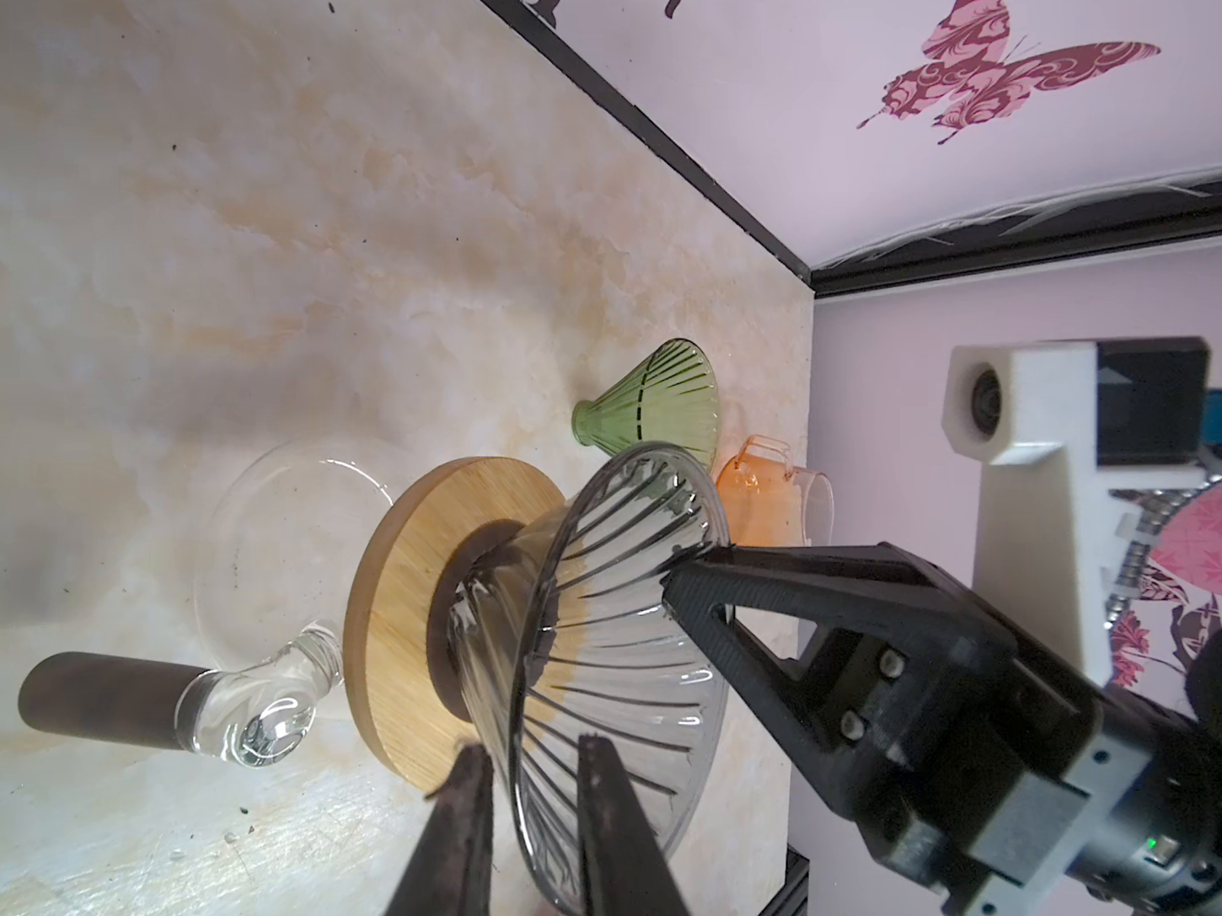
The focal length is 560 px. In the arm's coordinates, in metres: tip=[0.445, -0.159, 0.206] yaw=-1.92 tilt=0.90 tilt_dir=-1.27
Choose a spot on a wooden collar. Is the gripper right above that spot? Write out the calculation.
Wooden collar: at (414, 623)
Going straight down, the gripper lands at: (293, 657)
Offset right in the picture ≈ 0.025 m
Offset up in the picture ≈ 0.009 m
Picture right, in the arm's axes = (cos(yaw), sin(yaw)) = (cos(-1.92), sin(-1.92)) = (-0.342, -0.940)
Picture up, in the arm's axes = (-sin(yaw), cos(yaw)) = (0.940, -0.342)
Move = offset right × picture right + offset up × picture up = 0.025 × (-0.342, -0.940) + 0.009 × (0.940, -0.342) = (0.000, -0.027) m
Goal = tip + move = (0.445, -0.159) + (0.000, -0.027) = (0.445, -0.186) m
Distance to move = √(0.000² + (-0.027)²) = 0.027 m
Lined up (within 0.02 m)? 0.027 ≥ 0.02, so no
